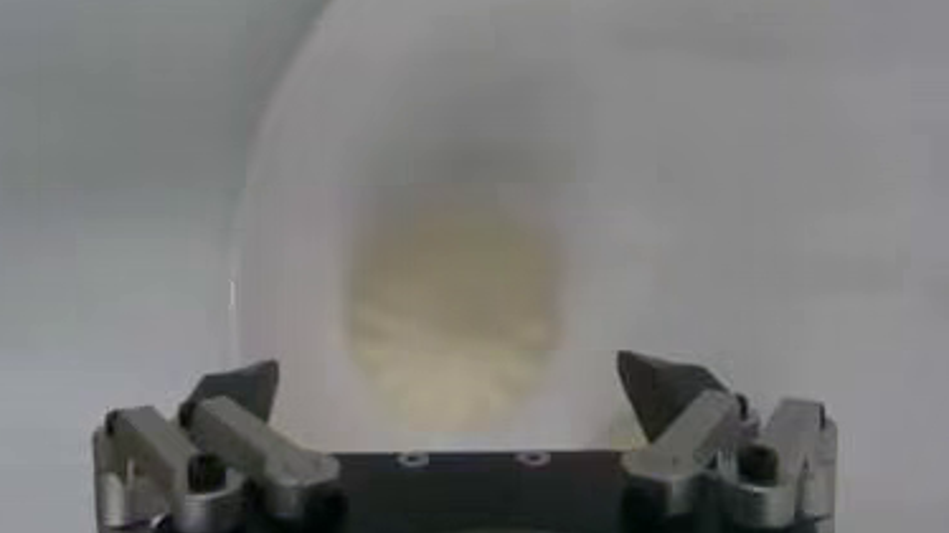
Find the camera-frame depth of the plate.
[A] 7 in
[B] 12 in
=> B
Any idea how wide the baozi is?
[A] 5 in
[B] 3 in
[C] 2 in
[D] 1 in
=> B
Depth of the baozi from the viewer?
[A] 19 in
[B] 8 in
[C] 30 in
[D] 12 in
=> D
